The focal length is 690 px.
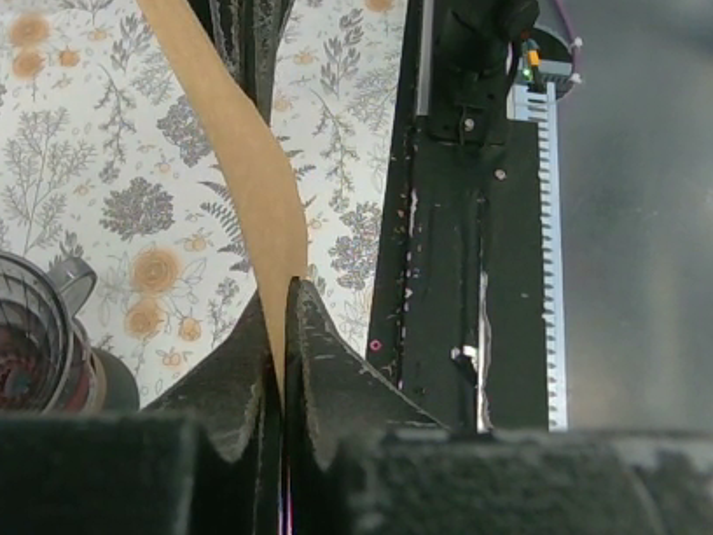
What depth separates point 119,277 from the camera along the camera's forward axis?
545 millimetres

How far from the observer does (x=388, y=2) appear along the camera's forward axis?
0.677 metres

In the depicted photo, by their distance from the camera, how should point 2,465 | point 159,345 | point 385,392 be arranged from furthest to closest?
1. point 159,345
2. point 385,392
3. point 2,465

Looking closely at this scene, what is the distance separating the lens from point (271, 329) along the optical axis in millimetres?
109

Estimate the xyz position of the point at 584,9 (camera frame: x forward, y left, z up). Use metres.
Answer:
(0.697, -0.231, 0.262)

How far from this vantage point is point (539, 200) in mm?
605

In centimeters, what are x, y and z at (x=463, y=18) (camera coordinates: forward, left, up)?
(55.6, -8.8, 20.4)

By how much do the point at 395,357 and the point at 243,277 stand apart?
13.7cm

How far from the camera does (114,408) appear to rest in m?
0.469

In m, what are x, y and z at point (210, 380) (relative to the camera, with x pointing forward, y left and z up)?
(0.092, 0.020, -0.015)

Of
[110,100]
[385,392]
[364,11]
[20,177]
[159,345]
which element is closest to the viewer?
[385,392]

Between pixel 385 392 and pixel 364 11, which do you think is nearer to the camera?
pixel 385 392

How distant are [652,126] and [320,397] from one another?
645 mm

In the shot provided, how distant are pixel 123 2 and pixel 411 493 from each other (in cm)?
71.2

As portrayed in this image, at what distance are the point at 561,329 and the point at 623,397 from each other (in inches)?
2.60

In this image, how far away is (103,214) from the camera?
0.564 metres

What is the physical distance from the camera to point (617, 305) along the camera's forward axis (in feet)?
1.900

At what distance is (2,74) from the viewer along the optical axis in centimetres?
60.3

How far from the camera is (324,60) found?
643 mm

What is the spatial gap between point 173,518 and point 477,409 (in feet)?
1.696

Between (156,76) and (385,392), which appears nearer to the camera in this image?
(385,392)

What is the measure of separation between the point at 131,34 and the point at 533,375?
476 mm

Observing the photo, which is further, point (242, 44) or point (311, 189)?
point (311, 189)
